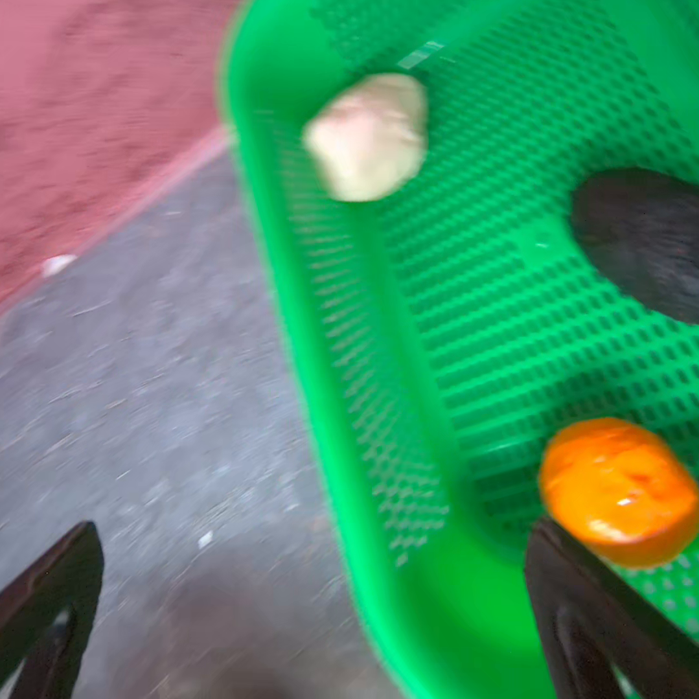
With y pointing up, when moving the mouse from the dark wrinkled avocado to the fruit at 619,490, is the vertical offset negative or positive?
negative
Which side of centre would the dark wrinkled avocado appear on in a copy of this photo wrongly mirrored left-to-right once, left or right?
left
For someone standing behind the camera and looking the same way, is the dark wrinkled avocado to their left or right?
right
